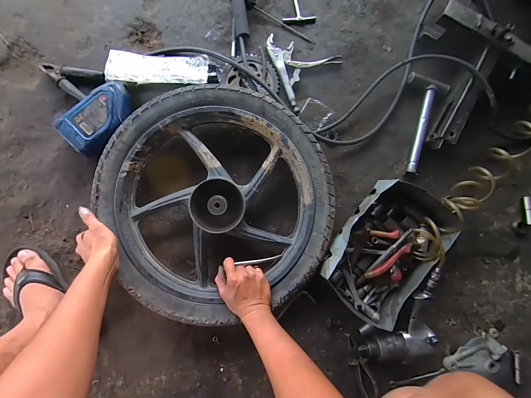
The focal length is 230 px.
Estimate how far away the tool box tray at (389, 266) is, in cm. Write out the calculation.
Edge pixels: (433, 196), (348, 308)
Physical size ≈ 34.5 cm
Size in pixels = √((433 - 348)² + (308 - 196)²) = 141 px
Depth = focal length × physical size / size in pixels = 230 × 34.5 / 141 = 56.3 cm
